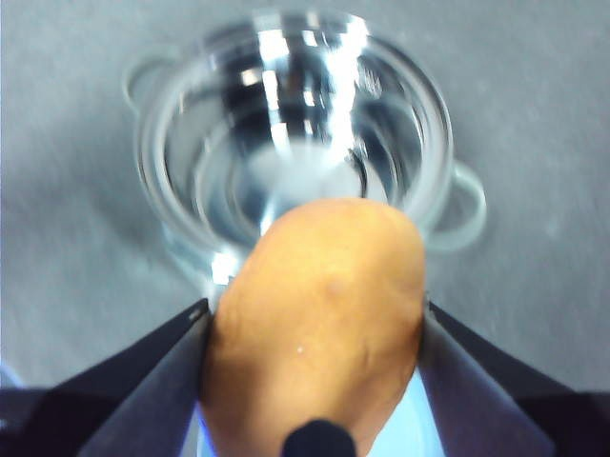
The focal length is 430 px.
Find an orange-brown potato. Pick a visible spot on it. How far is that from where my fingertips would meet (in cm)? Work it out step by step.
Where the fingertips would meet: at (312, 309), depth ≈ 13.4 cm
Orange-brown potato: at (315, 338), depth ≈ 9.6 cm
Forward = object depth - fingertip depth = 9.6 - 13.4 = -3.8 cm
Right of the fingertips ≈ 0.1 cm
Down from the fingertips ≈ -0.1 cm
Distance = √(forward² + right² + down²) = √((-3.8)² + 0.1² + (-0.1)²) = 3.8 cm
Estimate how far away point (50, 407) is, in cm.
6.0
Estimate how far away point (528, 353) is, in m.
0.395
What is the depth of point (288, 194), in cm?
41.9
